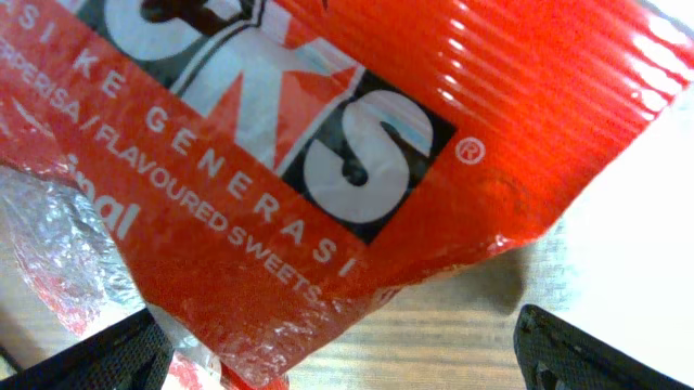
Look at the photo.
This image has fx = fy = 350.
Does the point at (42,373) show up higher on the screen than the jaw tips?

no

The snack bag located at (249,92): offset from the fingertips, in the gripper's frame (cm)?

2 cm left, 6 cm up and 1 cm forward

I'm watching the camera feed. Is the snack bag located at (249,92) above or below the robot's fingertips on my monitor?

above

